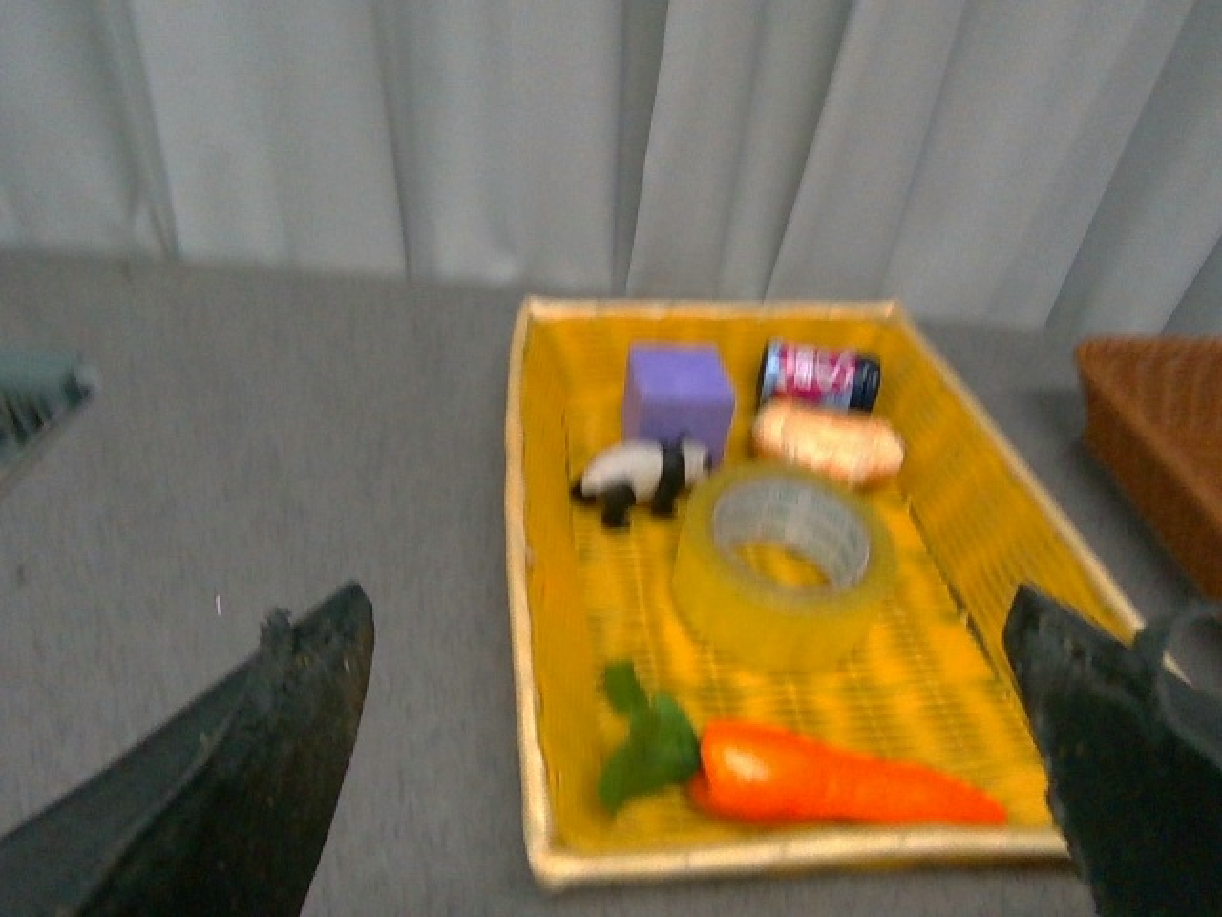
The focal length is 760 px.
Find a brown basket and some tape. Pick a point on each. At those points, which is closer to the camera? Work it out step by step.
Brown basket: at (1152, 390), depth ≈ 57.9 cm
Tape: at (774, 625), depth ≈ 37.3 cm
Depths: 37.3 < 57.9
Answer: tape
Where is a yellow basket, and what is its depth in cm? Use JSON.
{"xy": [923, 692], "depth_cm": 39.6}
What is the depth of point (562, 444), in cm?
51.0
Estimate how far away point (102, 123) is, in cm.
62.0
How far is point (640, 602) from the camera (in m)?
0.424
